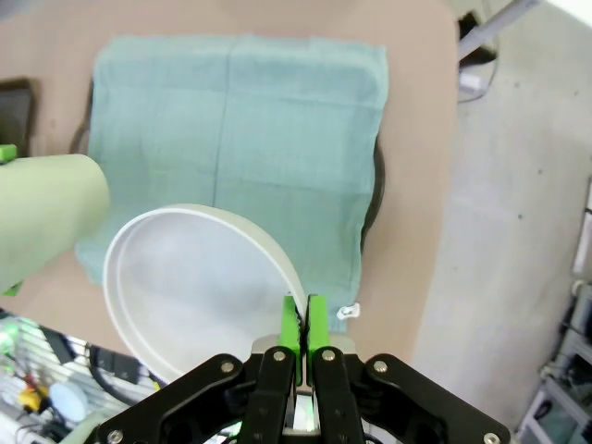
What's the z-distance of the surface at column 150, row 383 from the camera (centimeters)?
I'd estimate 63.8 cm.
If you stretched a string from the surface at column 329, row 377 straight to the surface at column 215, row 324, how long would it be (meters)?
Around 0.110 m.
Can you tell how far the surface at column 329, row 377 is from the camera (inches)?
It's 3.8 in away.
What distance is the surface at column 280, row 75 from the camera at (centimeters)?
The camera is 37.7 cm from the surface at column 280, row 75.
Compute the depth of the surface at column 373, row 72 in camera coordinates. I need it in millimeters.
368 mm.
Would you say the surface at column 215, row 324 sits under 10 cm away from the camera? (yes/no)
no
